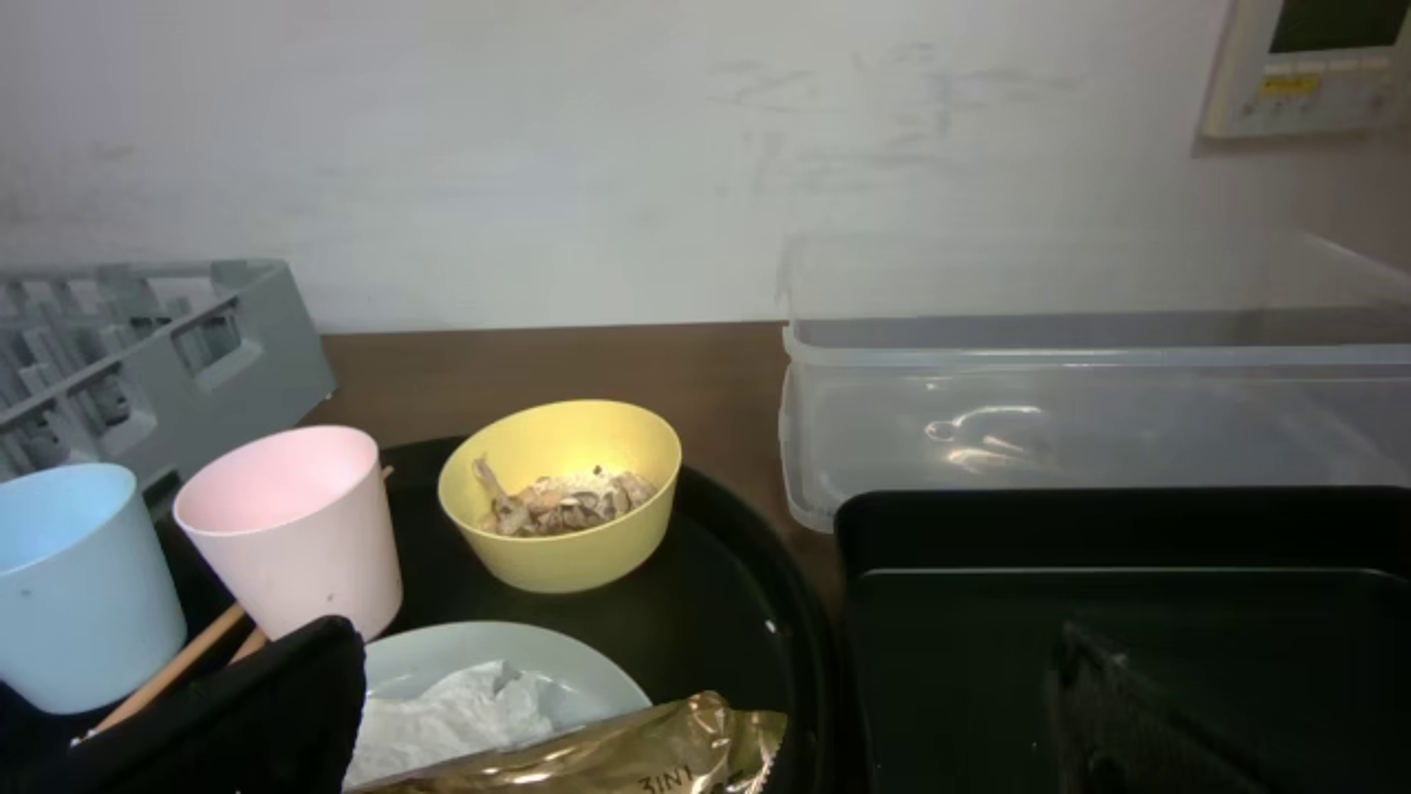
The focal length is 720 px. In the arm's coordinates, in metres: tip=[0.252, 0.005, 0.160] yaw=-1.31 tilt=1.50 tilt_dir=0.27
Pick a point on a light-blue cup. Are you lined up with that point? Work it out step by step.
Light-blue cup: at (91, 607)
Going straight down, the gripper lands: below the picture
Error right in the picture ~ -0.248 m
Error up in the picture ~ 0.137 m
Picture right, in the arm's axes = (cos(yaw), sin(yaw)) = (cos(-1.31), sin(-1.31)) = (0.258, -0.966)
Picture up, in the arm's axes = (-sin(yaw), cos(yaw)) = (0.966, 0.258)
Move = error right * picture right + error up * picture up = -0.248 * (0.258, -0.966) + 0.137 * (0.966, 0.258) = (0.068, 0.275) m
Target = tip + move = (0.252, 0.005) + (0.068, 0.275) = (0.320, 0.280) m
Length of the move = sqrt(0.068**2 + 0.275**2) = 0.283 m
Lined up (within 0.02 m)? 0.283 >= 0.02, so no
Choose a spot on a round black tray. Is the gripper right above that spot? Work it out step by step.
Round black tray: at (708, 620)
Going straight down, the gripper lands: below the picture
Error right in the picture ~ -0.008 m
Error up in the picture ~ 0.167 m
Picture right, in the arm's axes = (cos(yaw), sin(yaw)) = (cos(-1.31), sin(-1.31)) = (0.258, -0.966)
Picture up, in the arm's axes = (-sin(yaw), cos(yaw)) = (0.966, 0.258)
Move = error right * picture right + error up * picture up = -0.008 * (0.258, -0.966) + 0.167 * (0.966, 0.258) = (0.159, 0.051) m
Target = tip + move = (0.252, 0.005) + (0.159, 0.051) = (0.411, 0.056) m
Length of the move = sqrt(0.159**2 + 0.051**2) = 0.167 m
Lined up (within 0.02 m)? 0.167 >= 0.02, so no
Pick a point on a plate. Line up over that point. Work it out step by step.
Plate: at (596, 693)
Going straight down, the gripper lands: below the picture
Error right in the picture ~ -0.051 m
Error up in the picture ~ 0.120 m
Picture right, in the arm's axes = (cos(yaw), sin(yaw)) = (cos(-1.31), sin(-1.31)) = (0.258, -0.966)
Picture up, in the arm's axes = (-sin(yaw), cos(yaw)) = (0.966, 0.258)
Move = error right * picture right + error up * picture up = -0.051 * (0.258, -0.966) + 0.120 * (0.966, 0.258) = (0.103, 0.080) m
Target = tip + move = (0.252, 0.005) + (0.103, 0.080) = (0.355, 0.085) m
Length of the move = sqrt(0.103**2 + 0.080**2) = 0.130 m
Lined up before moving (within 0.02 m)? 0.130 >= 0.02, so no
